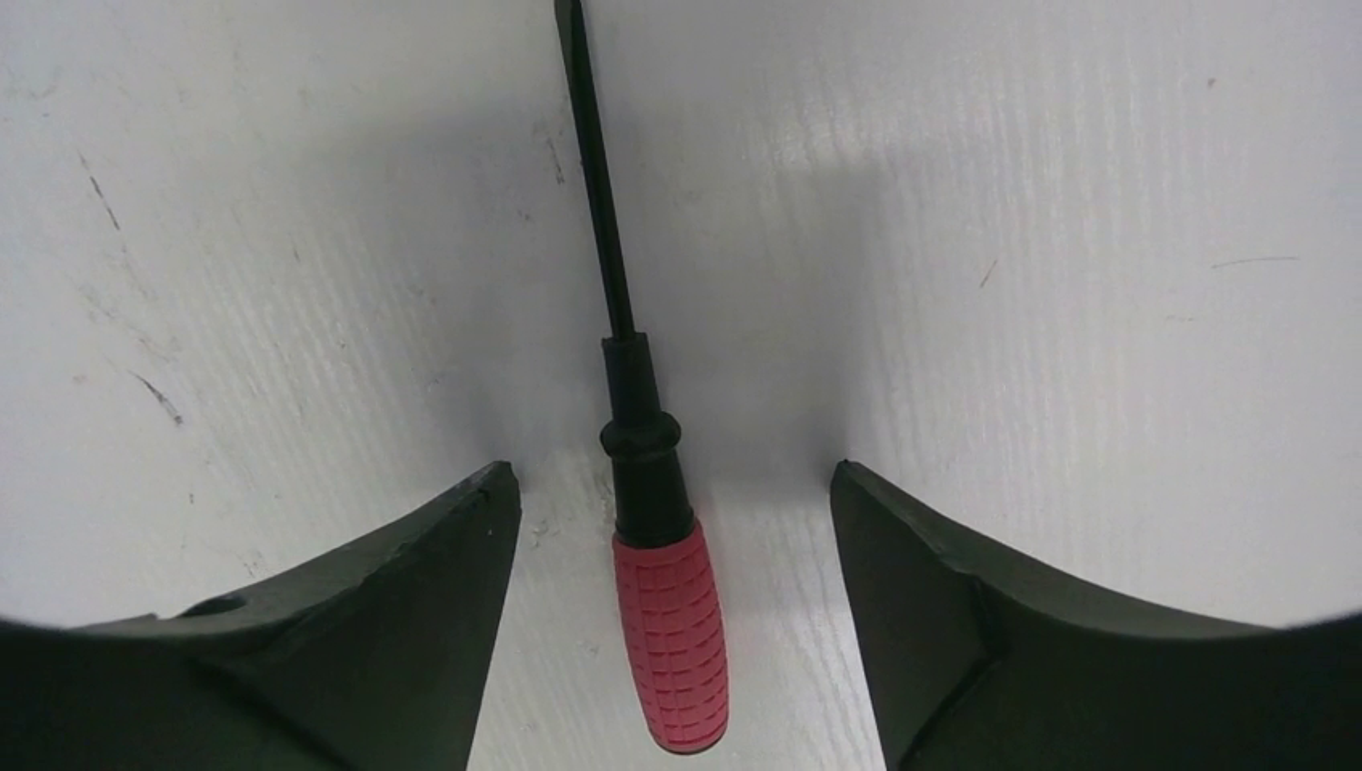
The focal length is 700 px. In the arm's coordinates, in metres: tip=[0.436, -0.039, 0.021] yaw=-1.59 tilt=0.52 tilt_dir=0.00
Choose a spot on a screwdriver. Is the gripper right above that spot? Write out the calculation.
Screwdriver: pixel (667, 635)
Spot straight below the gripper: (676, 474)
Error right in the image ≈ -0.001 m
Error up in the image ≈ -0.029 m
Image right, in the arm's axes = (cos(yaw), sin(yaw)) = (cos(-1.59), sin(-1.59)) = (-0.019, -1.000)
Image up, in the arm's axes = (-sin(yaw), cos(yaw)) = (1.000, -0.019)
Move = error right × image right + error up × image up = -0.001 × (-0.019, -1.000) + (-0.029) × (1.000, -0.019) = (-0.029, 0.002) m
Goal = tip + move = (0.436, -0.039) + (-0.029, 0.002) = (0.407, -0.037) m
Distance to move = √((-0.029)² + 0.002²) = 0.029 m
Lined up (within 0.02 m)? 0.029 ≥ 0.02, so no
